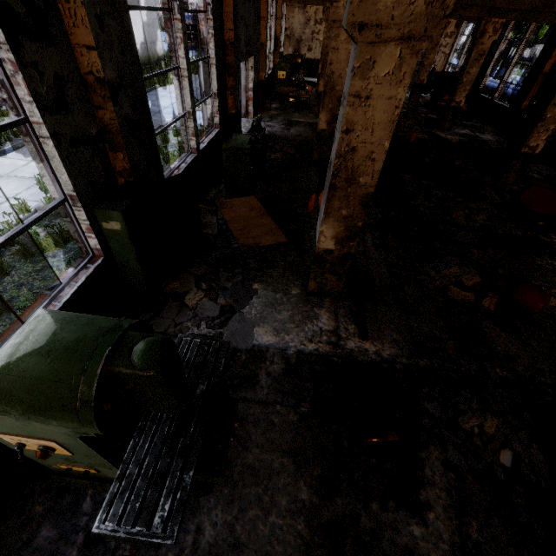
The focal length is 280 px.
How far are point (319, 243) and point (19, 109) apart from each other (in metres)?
3.38

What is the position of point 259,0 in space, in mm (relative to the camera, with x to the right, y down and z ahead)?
(-715, -10632, 10648)

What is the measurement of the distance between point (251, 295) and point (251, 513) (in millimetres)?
2796

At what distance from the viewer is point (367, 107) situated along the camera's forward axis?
279 centimetres

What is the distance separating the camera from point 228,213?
497cm

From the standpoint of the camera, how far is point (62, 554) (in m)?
2.35

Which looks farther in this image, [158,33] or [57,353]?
[158,33]

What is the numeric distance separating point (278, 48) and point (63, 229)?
1749 centimetres

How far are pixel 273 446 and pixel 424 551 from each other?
161 cm

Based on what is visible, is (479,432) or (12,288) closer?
(479,432)

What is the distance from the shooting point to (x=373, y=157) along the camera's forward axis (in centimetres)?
311

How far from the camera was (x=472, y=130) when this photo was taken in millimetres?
13672

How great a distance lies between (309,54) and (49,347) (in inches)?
1036

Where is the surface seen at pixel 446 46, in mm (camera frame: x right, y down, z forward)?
(12037, -16578, 19906)

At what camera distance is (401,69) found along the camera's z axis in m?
2.56

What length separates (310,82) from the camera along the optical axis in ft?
64.4

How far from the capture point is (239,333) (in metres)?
4.09

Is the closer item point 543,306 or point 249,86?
point 543,306

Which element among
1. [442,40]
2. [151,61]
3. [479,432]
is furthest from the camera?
[151,61]

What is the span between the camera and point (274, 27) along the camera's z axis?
15.2m

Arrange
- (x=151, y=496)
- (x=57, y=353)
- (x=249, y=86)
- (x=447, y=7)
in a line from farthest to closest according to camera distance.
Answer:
(x=249, y=86) → (x=447, y=7) → (x=151, y=496) → (x=57, y=353)

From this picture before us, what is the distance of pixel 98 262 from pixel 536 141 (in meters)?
11.3

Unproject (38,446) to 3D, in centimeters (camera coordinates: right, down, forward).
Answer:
(-164, 116, 191)
